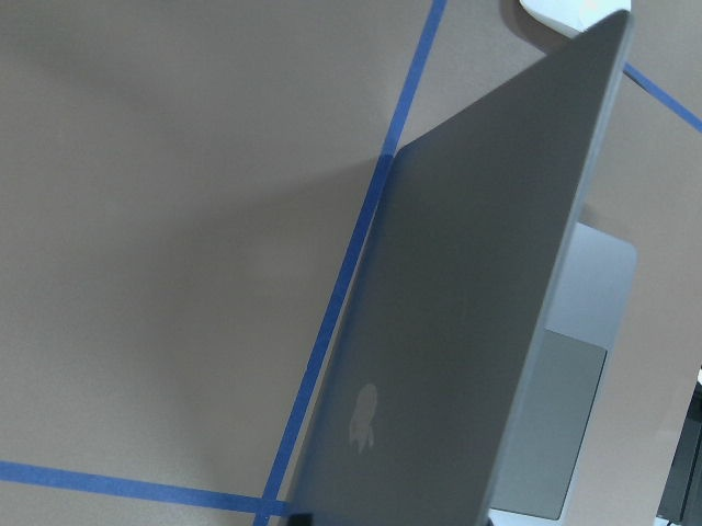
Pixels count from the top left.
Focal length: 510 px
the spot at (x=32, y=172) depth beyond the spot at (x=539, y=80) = 0.057 metres
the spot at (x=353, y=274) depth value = 0.335 metres
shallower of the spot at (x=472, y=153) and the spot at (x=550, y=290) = the spot at (x=550, y=290)
